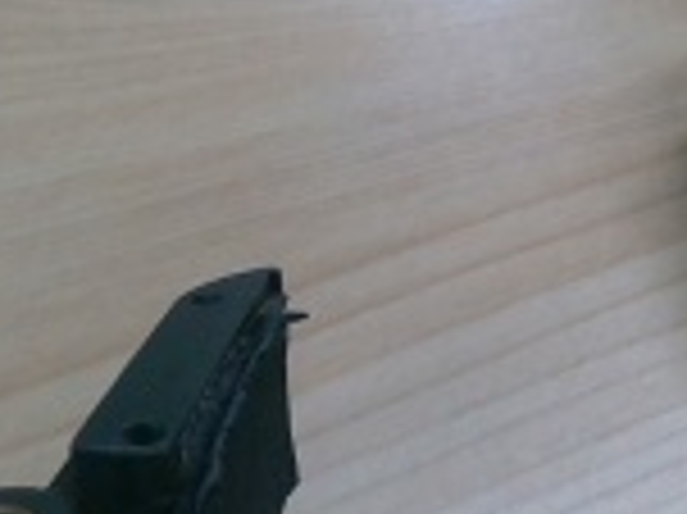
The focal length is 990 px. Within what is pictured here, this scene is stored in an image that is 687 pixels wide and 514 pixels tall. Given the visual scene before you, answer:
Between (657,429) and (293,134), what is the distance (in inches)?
4.02

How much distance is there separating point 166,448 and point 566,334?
5.47 inches

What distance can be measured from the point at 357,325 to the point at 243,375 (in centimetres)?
11.2

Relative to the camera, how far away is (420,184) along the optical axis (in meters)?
0.218

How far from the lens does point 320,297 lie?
0.200m

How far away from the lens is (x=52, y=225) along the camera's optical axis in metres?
0.208

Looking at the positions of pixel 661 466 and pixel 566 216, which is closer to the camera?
pixel 661 466

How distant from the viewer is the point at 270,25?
245 mm

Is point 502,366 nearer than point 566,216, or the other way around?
point 502,366

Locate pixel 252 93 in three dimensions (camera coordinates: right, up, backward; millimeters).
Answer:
(-20, 38, -232)

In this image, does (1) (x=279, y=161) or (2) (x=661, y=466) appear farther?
(1) (x=279, y=161)

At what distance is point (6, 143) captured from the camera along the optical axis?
0.721 feet

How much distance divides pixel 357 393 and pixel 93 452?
11.9 cm

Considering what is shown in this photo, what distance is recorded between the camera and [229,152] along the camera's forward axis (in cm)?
22.2

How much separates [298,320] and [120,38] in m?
0.089

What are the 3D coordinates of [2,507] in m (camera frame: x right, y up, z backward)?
(-0.024, -0.018, -0.072)

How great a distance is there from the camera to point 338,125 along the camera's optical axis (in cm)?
22.7

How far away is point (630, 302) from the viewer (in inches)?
7.96

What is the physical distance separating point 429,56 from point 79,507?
0.611 ft

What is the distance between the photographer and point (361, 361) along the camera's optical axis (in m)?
0.192

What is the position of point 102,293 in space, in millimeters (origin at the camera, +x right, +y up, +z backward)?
(-47, -7, -199)
